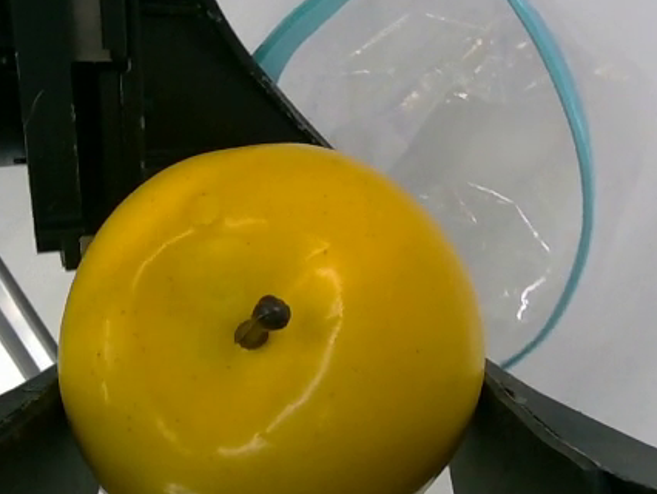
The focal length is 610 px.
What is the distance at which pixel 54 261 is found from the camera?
1.036 ft

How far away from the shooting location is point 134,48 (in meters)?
0.133

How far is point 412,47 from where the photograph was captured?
30.0 centimetres

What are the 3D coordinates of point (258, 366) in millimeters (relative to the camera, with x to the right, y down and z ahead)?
(-11, 19, 93)

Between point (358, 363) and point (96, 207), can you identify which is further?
point (96, 207)

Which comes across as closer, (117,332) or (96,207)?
(117,332)

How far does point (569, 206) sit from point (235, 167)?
0.699 ft

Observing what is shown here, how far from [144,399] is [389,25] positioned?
0.257m

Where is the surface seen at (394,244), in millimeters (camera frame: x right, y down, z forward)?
(11, 0, 102)

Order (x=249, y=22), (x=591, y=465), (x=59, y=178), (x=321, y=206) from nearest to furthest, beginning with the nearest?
(x=591, y=465)
(x=321, y=206)
(x=59, y=178)
(x=249, y=22)

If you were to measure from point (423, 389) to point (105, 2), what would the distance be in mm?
99

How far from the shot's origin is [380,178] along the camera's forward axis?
0.114 metres

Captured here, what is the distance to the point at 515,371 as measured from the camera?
0.896 feet

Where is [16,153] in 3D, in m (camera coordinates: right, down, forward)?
(-0.074, -0.022, 0.139)

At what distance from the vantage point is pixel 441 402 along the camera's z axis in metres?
0.101

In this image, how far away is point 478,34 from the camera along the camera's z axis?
29.6 cm

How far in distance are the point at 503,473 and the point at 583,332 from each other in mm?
184

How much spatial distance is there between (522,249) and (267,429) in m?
0.215

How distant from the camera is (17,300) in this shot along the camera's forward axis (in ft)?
1.038

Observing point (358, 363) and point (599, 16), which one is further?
point (599, 16)

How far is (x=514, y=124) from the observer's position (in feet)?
0.945

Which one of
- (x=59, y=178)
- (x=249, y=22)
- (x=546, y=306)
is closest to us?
(x=59, y=178)

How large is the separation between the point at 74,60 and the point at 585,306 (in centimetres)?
23.3
